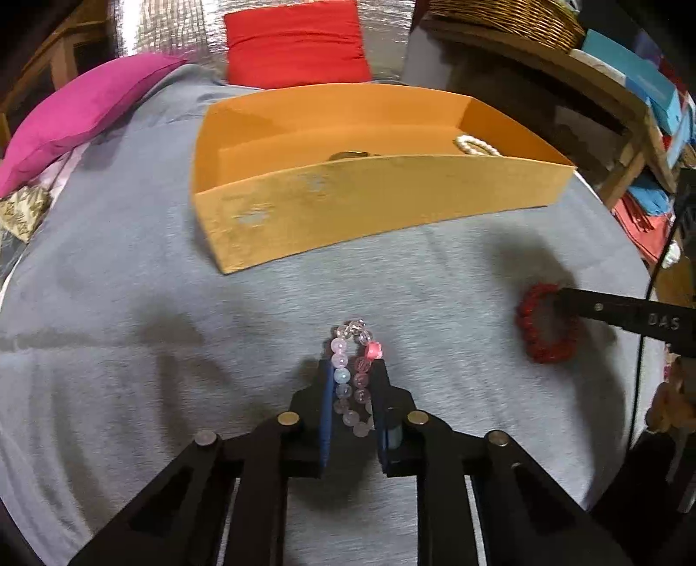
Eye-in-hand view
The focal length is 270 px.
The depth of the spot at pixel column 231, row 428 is 11.1 cm.
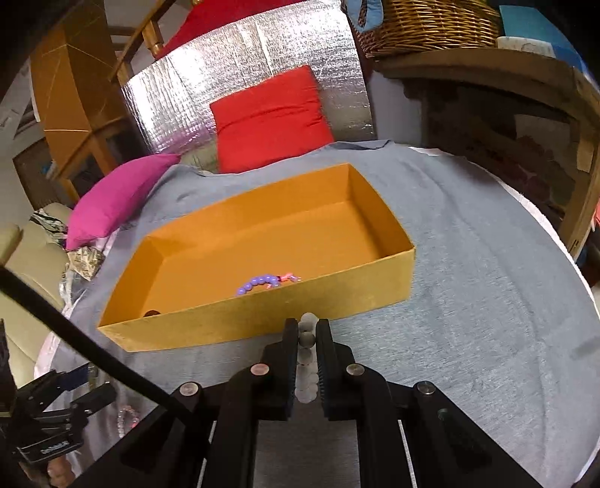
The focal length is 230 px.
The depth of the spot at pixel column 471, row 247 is 21.6 cm.
